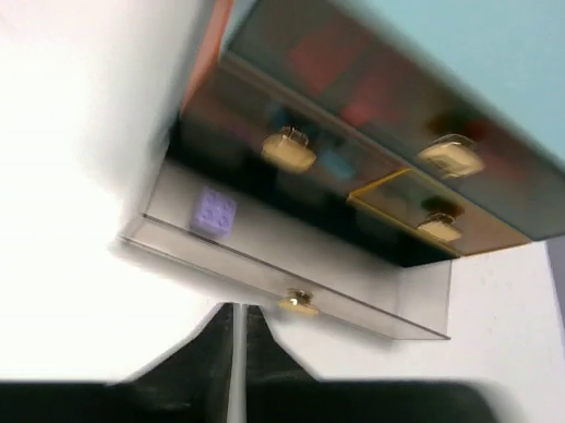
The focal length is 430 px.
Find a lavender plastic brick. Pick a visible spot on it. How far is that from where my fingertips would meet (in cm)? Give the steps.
Where the fingertips would meet: pixel (240, 314), depth ≈ 14.9 cm
Lavender plastic brick: pixel (214, 213), depth ≈ 39.5 cm
Ahead = object depth - fingertip depth = 39.5 - 14.9 = 24.6 cm
Right of the fingertips ≈ -3.3 cm
Down from the fingertips ≈ -6.5 cm
Distance = √(ahead² + right² + down²) = √(24.6² + (-3.3)² + (-6.5)²) = 25.7 cm
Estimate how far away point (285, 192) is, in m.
0.425
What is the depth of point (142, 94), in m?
0.411
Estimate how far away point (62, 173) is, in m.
0.361
